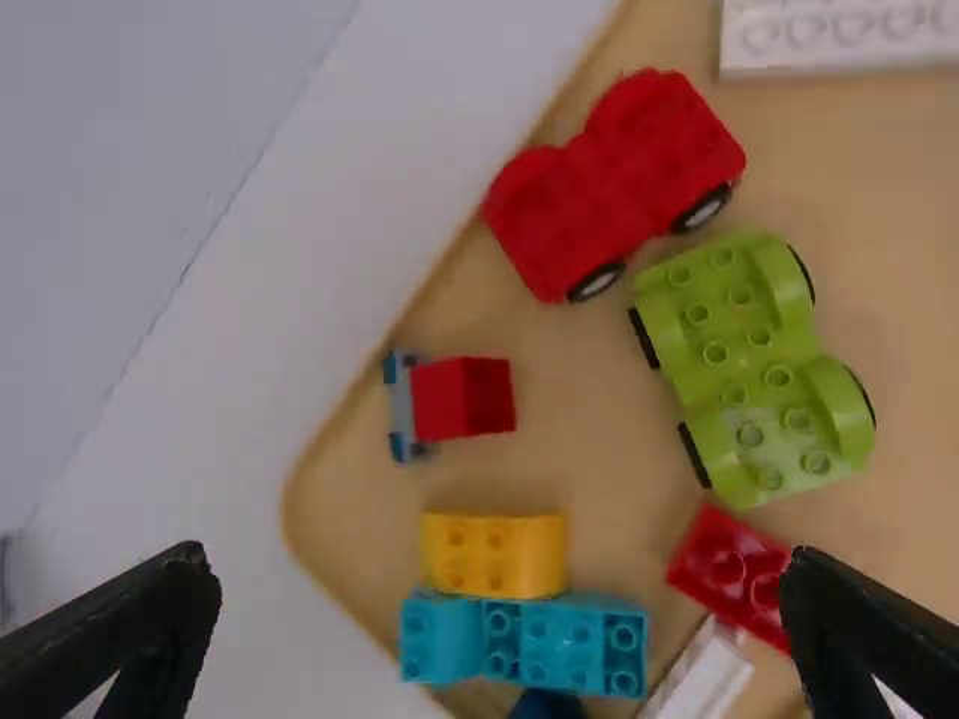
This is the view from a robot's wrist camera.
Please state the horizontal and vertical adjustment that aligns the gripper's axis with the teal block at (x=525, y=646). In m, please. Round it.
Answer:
0.01 m to the right, then 0.13 m down
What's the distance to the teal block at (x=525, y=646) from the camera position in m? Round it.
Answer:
Approximately 0.23 m
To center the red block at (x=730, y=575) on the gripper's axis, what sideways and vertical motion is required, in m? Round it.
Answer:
0.09 m to the right, then 0.09 m down
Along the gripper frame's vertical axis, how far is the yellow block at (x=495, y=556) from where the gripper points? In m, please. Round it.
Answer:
0.10 m down
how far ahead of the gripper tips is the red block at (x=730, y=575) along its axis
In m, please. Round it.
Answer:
Approximately 0.08 m
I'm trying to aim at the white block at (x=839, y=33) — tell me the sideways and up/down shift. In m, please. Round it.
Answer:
0.13 m to the right, then 0.09 m up
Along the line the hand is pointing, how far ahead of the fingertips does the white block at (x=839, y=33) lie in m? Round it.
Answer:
Approximately 0.18 m
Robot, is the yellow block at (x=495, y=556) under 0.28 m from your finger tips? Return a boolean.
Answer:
True
